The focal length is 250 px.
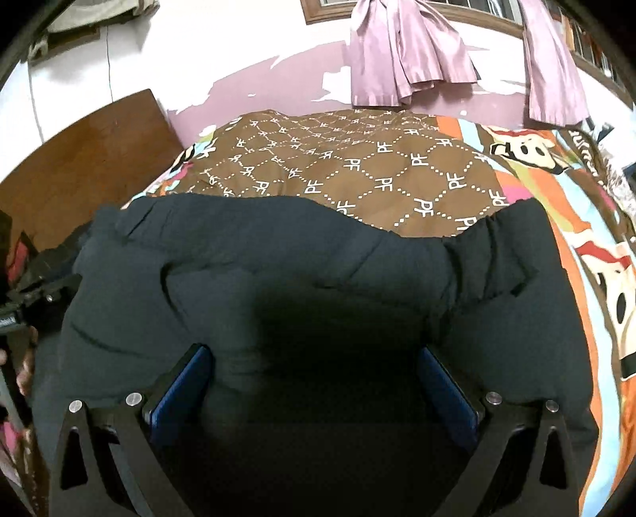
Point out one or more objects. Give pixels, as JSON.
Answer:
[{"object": "wooden headboard", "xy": [80, 159]}]

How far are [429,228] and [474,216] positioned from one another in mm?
57

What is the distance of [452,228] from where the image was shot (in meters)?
0.23

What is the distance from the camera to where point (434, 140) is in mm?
330

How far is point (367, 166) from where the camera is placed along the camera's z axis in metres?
0.35

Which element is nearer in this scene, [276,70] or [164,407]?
[164,407]

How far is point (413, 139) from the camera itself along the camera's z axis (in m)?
0.35

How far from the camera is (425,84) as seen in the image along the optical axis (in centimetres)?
59.7

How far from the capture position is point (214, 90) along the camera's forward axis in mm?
834

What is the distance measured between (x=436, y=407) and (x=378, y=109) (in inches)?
38.92

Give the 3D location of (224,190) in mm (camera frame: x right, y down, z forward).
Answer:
(-155, -148, 382)

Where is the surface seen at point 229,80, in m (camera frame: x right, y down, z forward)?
(-0.388, -0.886, 0.790)

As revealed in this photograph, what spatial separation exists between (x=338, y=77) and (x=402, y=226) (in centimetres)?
85.8

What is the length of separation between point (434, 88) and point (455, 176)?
729 mm

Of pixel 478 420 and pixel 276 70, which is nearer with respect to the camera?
pixel 478 420

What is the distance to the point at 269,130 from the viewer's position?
25.36 inches

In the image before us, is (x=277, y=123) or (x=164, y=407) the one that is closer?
(x=164, y=407)
